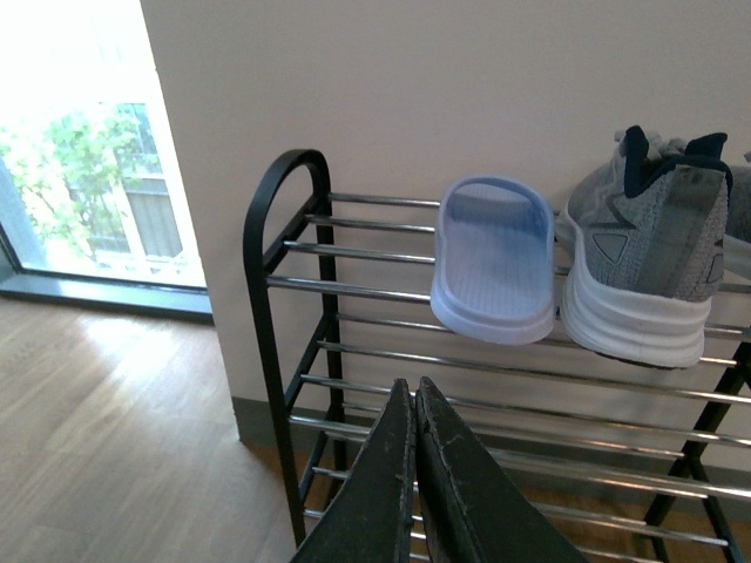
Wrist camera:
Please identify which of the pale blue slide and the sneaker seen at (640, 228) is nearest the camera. sneaker
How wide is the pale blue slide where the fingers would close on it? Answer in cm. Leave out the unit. 8.9
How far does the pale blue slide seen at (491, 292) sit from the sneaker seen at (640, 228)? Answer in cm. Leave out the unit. 9.8
